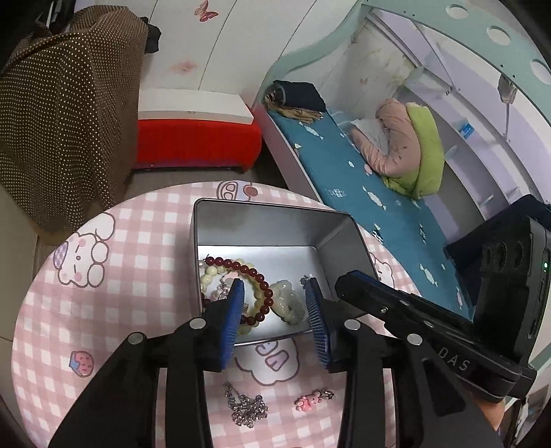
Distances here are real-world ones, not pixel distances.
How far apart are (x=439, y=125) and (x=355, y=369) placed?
6.248ft

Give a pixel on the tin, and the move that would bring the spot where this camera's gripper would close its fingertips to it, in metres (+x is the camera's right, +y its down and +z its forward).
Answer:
[265, 221], offset (-0.008, -0.043, 0.045)

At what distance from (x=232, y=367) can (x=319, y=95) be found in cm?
139.0

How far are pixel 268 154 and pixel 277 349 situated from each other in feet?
4.69

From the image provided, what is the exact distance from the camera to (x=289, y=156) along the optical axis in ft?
3.25

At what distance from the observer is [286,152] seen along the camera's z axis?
1.00 meters

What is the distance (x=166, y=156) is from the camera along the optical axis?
95.5 centimetres

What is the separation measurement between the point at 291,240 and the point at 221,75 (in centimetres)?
126.3

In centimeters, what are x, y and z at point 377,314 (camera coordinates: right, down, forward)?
(6.3, 5.2, 11.4)

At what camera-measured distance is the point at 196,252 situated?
0.12 metres

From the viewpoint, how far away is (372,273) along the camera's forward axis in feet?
0.56

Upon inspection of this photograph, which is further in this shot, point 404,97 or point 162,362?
point 404,97

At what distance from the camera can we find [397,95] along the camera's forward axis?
1.43 metres

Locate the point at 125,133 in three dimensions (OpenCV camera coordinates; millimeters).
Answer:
(-557, -358, 584)

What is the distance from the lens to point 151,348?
65 mm

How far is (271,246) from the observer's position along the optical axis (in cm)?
22.3

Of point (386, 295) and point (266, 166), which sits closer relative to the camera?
point (386, 295)

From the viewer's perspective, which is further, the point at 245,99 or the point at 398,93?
the point at 398,93
